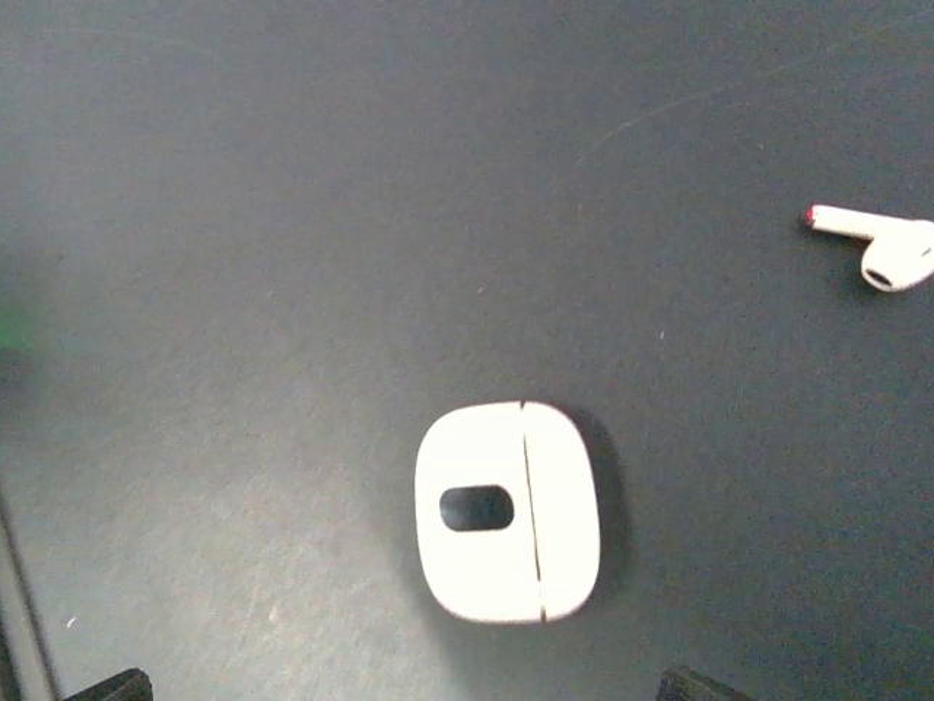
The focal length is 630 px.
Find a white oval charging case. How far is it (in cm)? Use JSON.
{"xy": [510, 568], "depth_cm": 15.3}
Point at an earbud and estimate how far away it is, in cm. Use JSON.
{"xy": [908, 249], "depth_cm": 15.8}
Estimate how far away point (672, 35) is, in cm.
19.9
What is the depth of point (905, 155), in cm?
17.2
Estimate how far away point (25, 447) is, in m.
0.221
